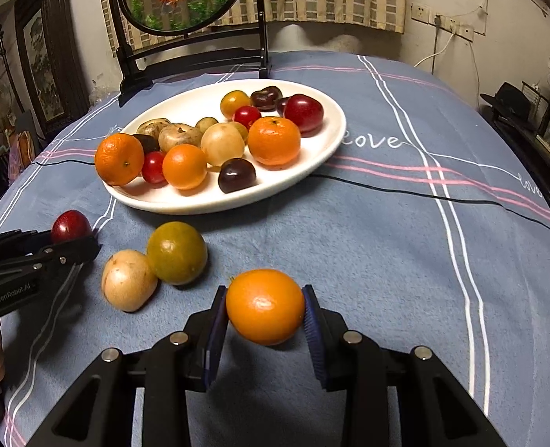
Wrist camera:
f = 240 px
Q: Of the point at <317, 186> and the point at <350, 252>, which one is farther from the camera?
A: It's the point at <317, 186>.
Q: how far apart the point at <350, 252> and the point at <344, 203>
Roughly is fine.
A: Just about 43 mm.
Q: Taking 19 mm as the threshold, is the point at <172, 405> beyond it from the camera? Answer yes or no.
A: Yes
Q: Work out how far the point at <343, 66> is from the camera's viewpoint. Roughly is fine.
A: Looks like 417 mm.
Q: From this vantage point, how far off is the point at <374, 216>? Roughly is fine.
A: Approximately 170 mm.
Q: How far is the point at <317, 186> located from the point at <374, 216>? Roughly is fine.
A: Best guess: 52 mm.
